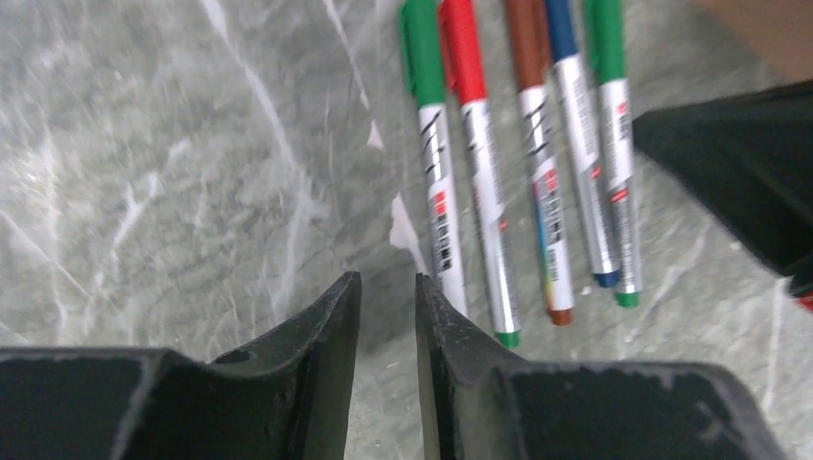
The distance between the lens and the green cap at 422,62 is 152 millimetres.
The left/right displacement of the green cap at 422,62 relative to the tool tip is 12 millimetres to the right.
